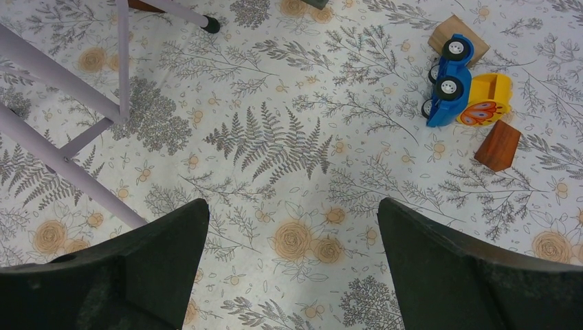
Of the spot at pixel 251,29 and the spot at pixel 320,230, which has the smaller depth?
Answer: spot at pixel 320,230
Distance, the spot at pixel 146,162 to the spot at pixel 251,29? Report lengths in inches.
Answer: 8.9
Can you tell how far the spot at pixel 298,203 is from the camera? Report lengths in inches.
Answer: 13.6
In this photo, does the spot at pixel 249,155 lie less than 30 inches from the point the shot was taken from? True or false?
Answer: True
